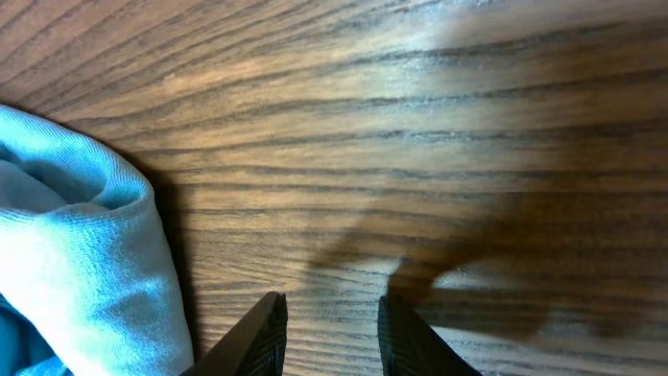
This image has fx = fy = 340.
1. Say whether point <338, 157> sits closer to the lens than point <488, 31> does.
No.
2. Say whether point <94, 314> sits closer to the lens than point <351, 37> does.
No.
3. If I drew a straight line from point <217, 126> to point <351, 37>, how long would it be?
About 50 mm.
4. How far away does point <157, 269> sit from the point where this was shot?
About 120 mm.
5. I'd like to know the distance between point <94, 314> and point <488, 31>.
About 137 mm.
